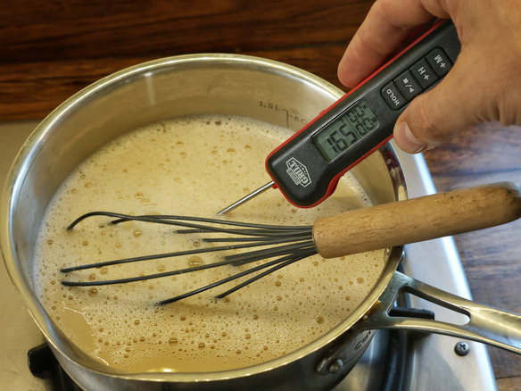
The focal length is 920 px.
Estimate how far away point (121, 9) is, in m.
0.59
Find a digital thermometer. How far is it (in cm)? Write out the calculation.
Pixel: (357, 121)
Endpoints: (219, 212), (455, 34)
Size in pixels = √((455 − 219)² + (212 − 34)²) = 296 px
Actual size ≈ 15.4 cm
Depth = focal length × actual size ÷ size in pixels = 920 × 15.4 ÷ 296 = 47.9 cm
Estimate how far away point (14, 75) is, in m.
0.60
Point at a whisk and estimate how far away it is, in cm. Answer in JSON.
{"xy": [325, 232], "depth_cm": 44.3}
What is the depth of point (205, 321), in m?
0.49
